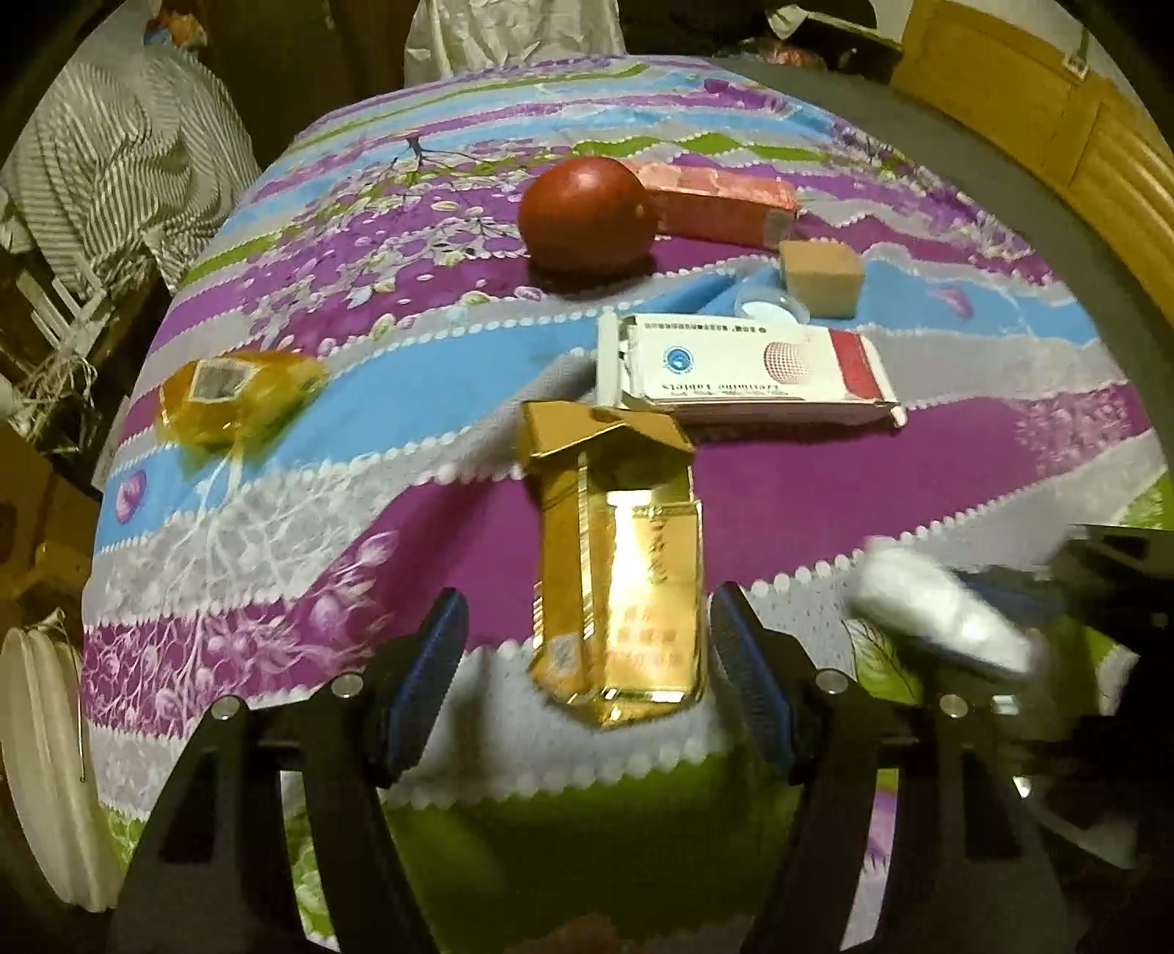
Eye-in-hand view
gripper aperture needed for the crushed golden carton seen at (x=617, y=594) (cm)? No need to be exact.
around 5 centimetres
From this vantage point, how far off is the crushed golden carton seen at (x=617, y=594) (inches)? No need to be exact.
around 5 inches
